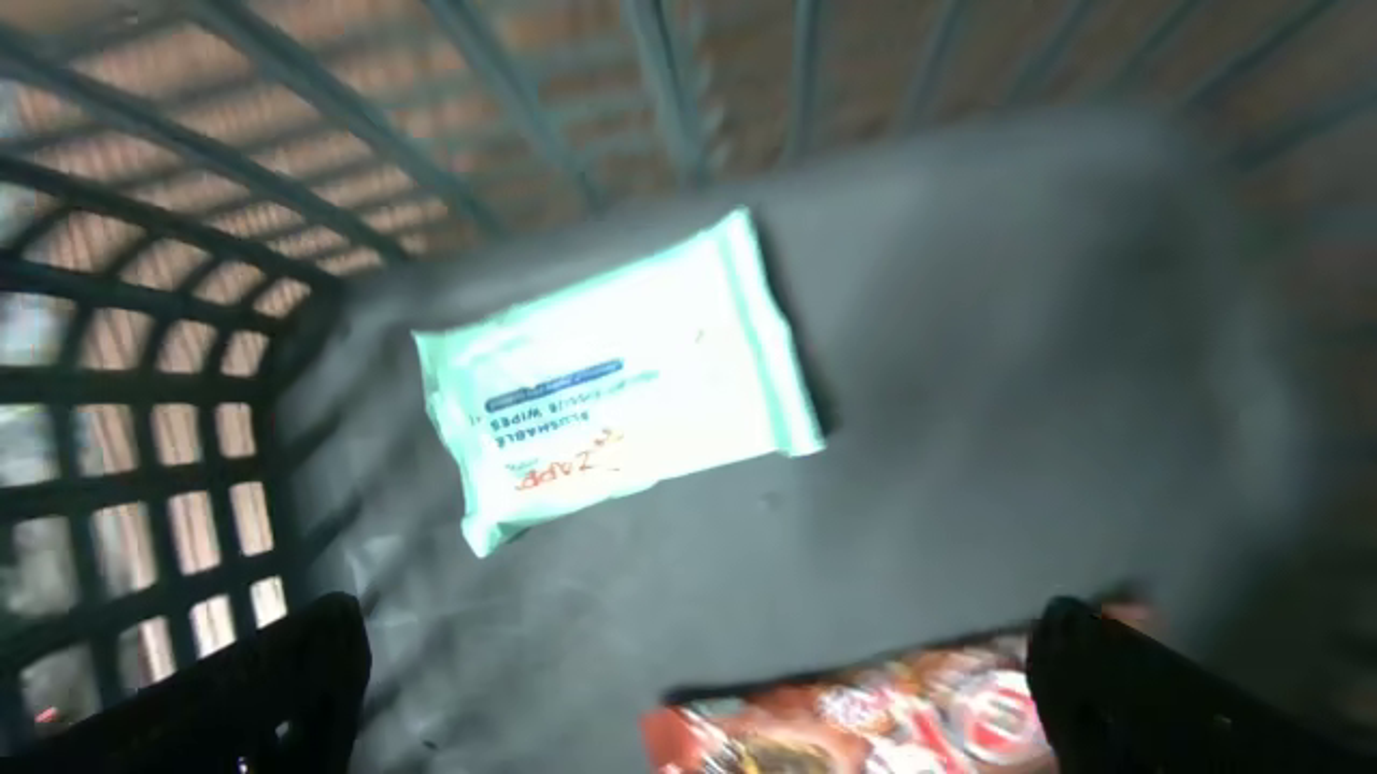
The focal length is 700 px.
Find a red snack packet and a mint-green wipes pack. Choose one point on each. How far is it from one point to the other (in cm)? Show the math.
Red snack packet: pixel (863, 721), depth ~ 23.2 cm
Mint-green wipes pack: pixel (618, 377), depth ~ 24.3 cm
Offset in the image plane ~ 14.2 cm
Depth offset = 24.3 - 23.2 = 1.1 cm
Total distance = sqrt(offset in the image plane**2 + depth offset**2) = sqrt(14.2**2 + 1.1**2) = 14.2 cm
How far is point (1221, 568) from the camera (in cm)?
23.1
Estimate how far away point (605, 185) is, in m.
0.225
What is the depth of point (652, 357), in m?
0.243
